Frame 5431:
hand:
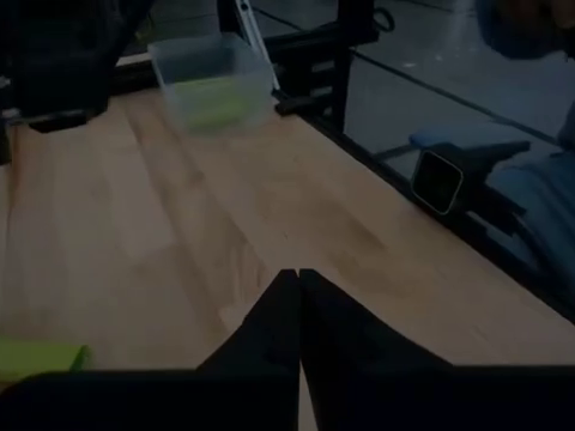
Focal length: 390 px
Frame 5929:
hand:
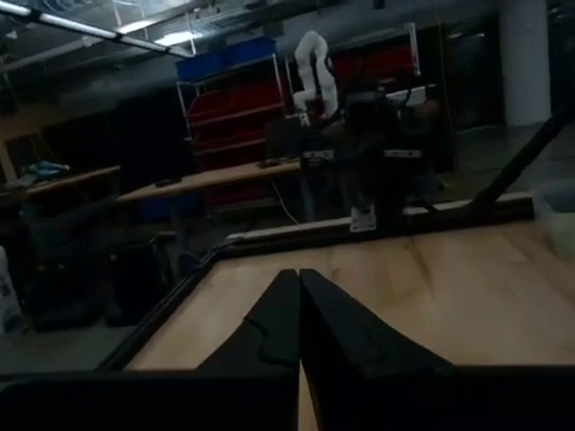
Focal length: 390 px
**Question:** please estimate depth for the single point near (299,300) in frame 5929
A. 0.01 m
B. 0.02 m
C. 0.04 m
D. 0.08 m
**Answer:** D

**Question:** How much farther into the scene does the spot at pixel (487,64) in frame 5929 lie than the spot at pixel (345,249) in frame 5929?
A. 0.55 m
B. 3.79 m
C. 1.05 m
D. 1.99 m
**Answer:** B

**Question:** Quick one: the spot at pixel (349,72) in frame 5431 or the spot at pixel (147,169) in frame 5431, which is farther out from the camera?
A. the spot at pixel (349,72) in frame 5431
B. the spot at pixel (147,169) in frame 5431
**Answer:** A

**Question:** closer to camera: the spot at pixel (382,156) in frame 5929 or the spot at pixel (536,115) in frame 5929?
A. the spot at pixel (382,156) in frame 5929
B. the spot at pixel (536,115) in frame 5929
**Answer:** A

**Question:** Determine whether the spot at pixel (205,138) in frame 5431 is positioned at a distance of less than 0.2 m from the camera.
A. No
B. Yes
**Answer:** A

